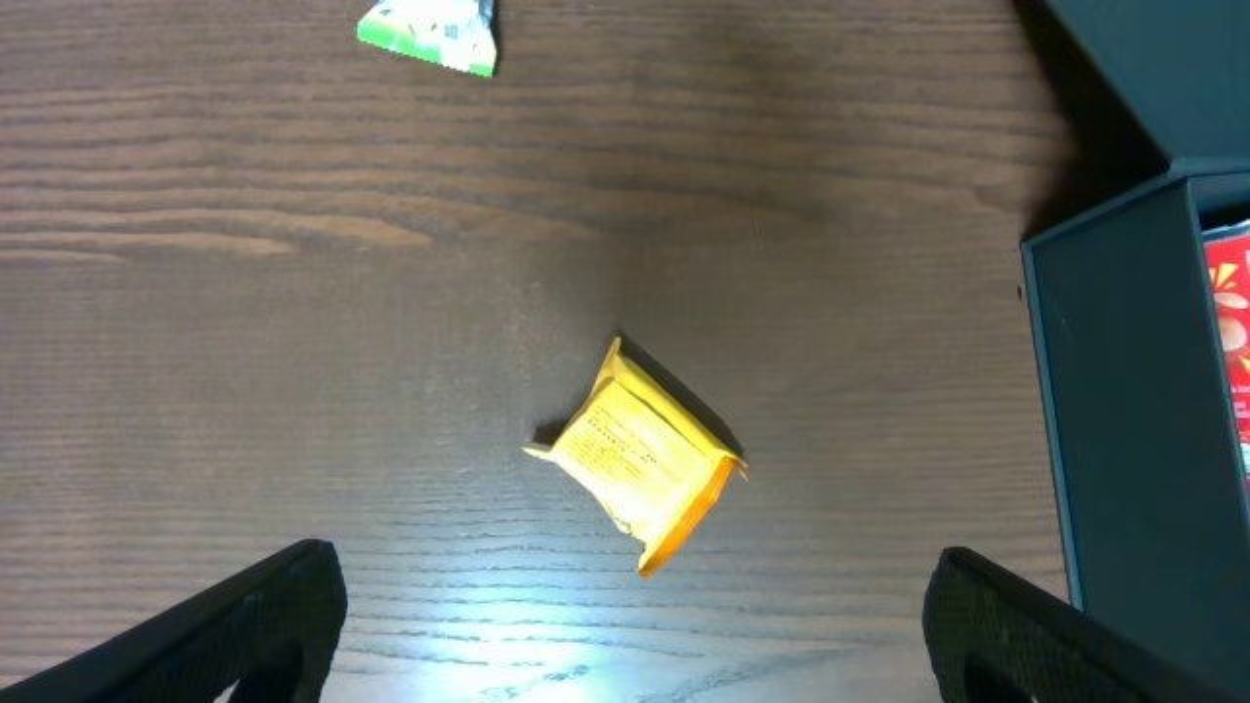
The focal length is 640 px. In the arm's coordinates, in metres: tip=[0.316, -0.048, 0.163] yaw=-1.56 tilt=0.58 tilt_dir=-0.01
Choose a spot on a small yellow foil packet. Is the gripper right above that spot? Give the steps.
Small yellow foil packet: at (635, 448)
Where the gripper would land: (622, 488)
Gap right in the picture ≈ 0.004 m
Gap up in the picture ≈ 0.015 m
Picture right, in the arm's axes = (cos(yaw), sin(yaw)) = (cos(-1.56), sin(-1.56)) = (0.011, -1.000)
Picture up, in the arm's axes = (-sin(yaw), cos(yaw)) = (1.000, 0.011)
Move = gap right · picture right + gap up · picture up = 0.004 · (0.011, -1.000) + 0.015 · (1.000, 0.011) = (0.015, -0.004) m
New position = tip + move = (0.316, -0.048) + (0.015, -0.004) = (0.331, -0.052) m
Distance to move = √(0.015² + (-0.004)²) = 0.016 m
Lined up (within 0.02 m)? 0.016 < 0.02, so yes
